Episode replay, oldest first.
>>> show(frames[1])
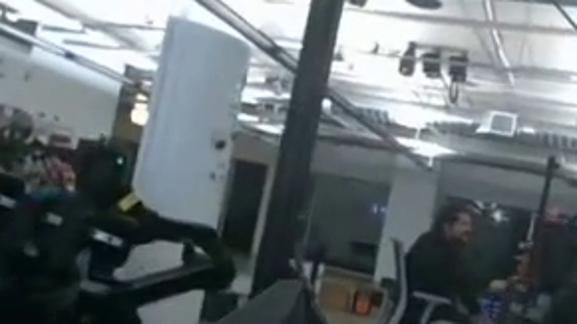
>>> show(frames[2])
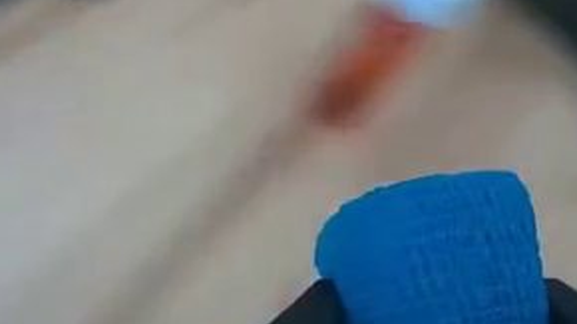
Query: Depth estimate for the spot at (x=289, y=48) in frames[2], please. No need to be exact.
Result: 1 foot
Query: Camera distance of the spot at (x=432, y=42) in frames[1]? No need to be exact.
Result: 16 feet
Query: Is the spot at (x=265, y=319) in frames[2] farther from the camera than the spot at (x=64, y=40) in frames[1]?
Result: no
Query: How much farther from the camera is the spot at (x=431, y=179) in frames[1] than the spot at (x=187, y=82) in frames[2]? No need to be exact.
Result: 14 feet
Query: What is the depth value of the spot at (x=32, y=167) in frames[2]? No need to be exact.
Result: 1 foot
